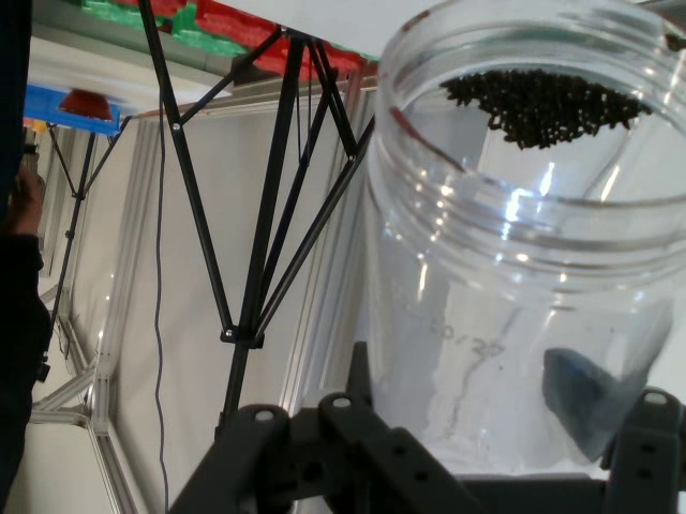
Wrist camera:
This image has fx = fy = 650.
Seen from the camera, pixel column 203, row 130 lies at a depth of 187.4 cm.
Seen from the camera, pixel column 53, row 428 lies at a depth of 344.7 cm.
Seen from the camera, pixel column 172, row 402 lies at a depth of 222.2 cm.
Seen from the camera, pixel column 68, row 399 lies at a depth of 363.8 cm.
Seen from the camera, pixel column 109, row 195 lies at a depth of 310.0 cm.
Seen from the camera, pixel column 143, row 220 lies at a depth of 269.0 cm.
